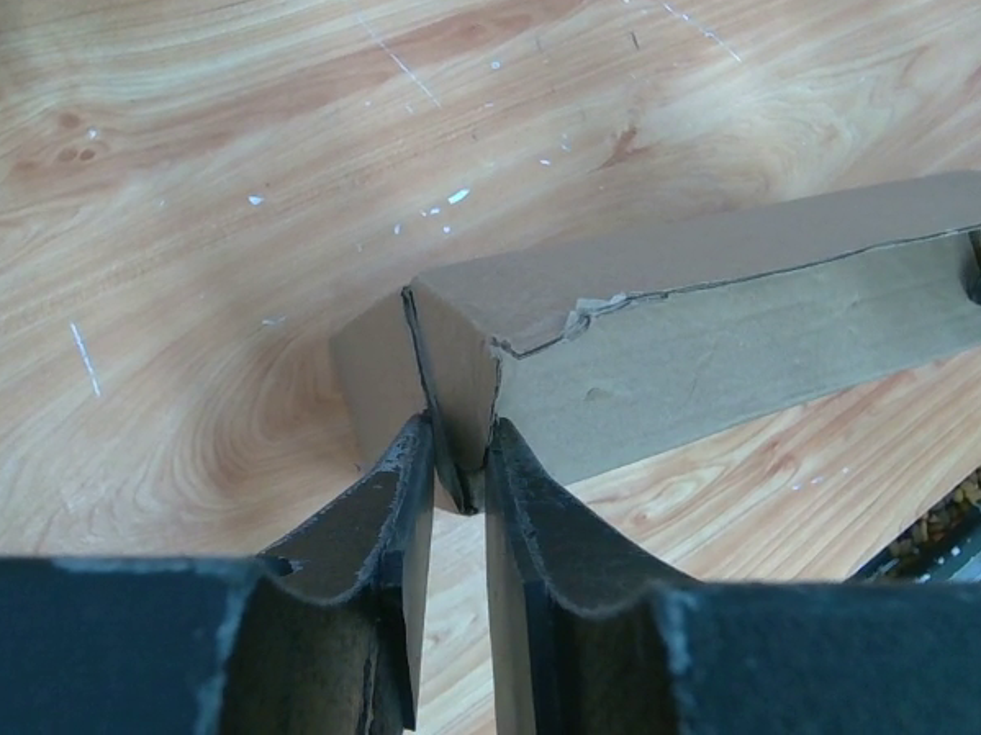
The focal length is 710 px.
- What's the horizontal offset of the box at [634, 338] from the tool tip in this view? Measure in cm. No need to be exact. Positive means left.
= -4
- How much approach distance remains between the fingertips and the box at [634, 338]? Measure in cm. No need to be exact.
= 4
